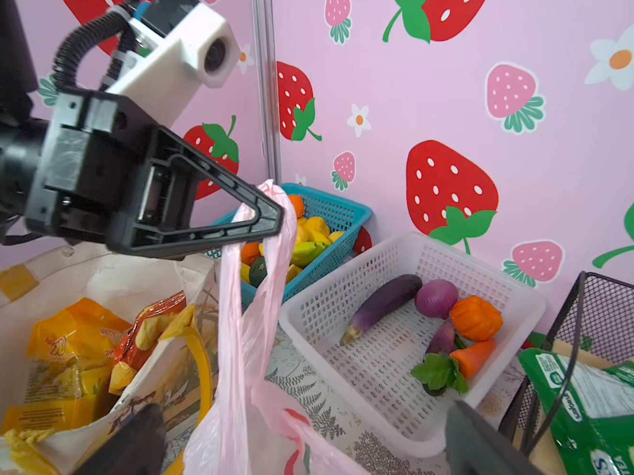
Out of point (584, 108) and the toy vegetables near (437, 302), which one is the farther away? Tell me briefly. I'd go with the toy vegetables near (437, 302).
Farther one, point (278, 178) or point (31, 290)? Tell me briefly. point (278, 178)
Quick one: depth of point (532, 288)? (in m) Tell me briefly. Somewhere near 0.529 m.
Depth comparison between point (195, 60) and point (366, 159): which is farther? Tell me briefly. Point (366, 159) is the farther one.
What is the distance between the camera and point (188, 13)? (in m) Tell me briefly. It's roughly 0.179 m from the lens.
